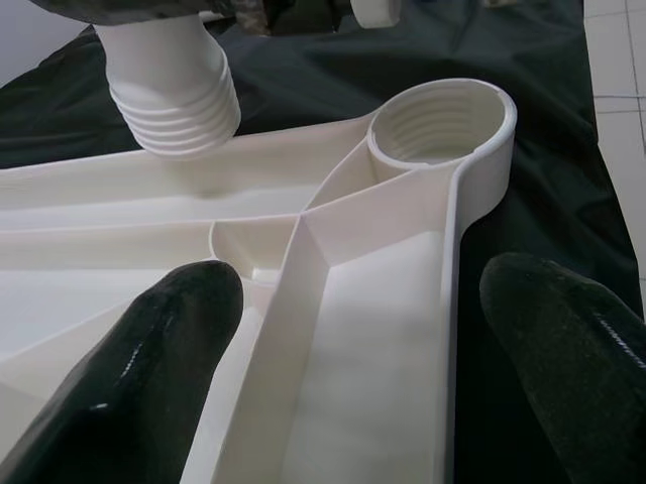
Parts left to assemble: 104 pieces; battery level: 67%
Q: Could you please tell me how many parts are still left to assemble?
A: 104 pieces
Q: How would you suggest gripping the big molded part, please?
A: Grip one of its thin upright walls between the two fingers, without squeezing too hard.
Q: Which of the surface at (525, 331) and the empty threaded socket @ (441, 123) is the camera farther from? Reply in plain English.
A: It's the empty threaded socket @ (441, 123).
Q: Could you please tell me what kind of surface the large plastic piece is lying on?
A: Dark, wrinkled sheet
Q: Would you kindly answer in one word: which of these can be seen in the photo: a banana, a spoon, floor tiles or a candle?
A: Tiles
